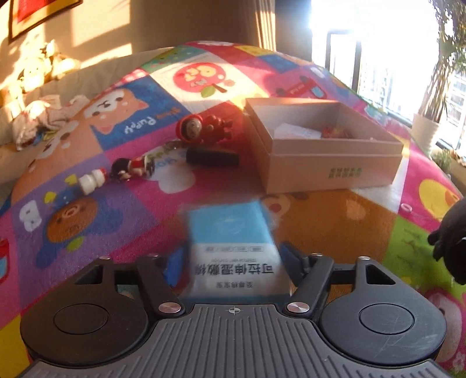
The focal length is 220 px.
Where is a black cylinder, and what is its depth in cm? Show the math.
Location: (213, 157)
Edge pixels: (185, 155), (239, 156)
Size in pixels = √((239 − 185)² + (156 − 155)²) = 54 px
True size ≈ 7.6 cm
Distance = focal length × true size / size in pixels = 220 × 7.6 / 54 = 31.0 cm
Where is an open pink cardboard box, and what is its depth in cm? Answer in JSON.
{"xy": [335, 163], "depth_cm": 22.4}
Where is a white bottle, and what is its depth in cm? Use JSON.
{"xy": [92, 182], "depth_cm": 25.3}
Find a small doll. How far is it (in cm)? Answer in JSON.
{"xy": [131, 169], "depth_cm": 27.1}
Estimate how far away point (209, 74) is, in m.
0.49
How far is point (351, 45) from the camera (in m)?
2.17
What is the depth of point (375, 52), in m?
1.91
